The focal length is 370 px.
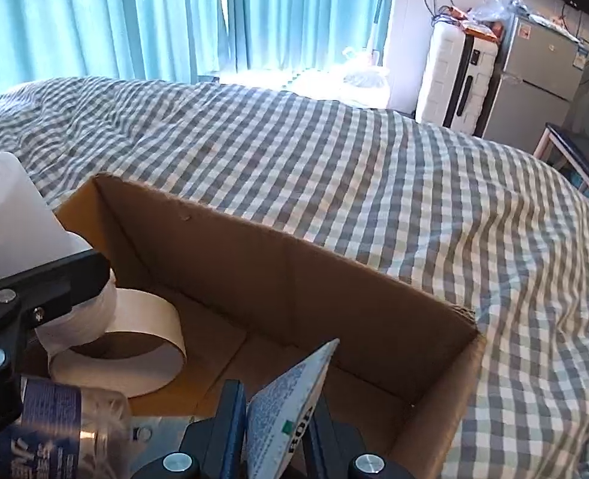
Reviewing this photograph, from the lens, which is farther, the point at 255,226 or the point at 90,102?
the point at 90,102

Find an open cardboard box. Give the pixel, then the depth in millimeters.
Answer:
(290,266), 161 millimeters

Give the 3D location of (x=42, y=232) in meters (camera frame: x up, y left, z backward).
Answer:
(0.005, 0.079, -0.097)

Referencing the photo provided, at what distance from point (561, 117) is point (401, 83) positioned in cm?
91.7

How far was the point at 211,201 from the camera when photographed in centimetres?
32.8

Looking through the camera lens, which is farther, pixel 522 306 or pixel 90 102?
pixel 90 102

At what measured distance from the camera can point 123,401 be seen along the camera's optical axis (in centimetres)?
17.0

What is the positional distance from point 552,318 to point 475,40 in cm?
152.6

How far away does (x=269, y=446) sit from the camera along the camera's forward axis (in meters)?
0.074

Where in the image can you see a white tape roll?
(135, 339)

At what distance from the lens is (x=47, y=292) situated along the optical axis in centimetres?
9.7

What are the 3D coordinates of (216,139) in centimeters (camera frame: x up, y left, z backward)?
(11.0, 8.3, -38.8)

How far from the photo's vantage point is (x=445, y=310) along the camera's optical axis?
4.92 inches

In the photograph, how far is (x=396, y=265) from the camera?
0.893ft

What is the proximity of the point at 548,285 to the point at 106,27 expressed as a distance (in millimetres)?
1439

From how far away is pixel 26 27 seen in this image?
2.444 ft

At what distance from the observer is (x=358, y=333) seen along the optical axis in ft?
0.559

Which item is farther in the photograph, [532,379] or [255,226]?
[532,379]

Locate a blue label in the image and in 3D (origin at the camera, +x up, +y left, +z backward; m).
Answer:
(56,443), at (-0.092, 0.112, -0.127)

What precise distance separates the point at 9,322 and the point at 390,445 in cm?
19.8
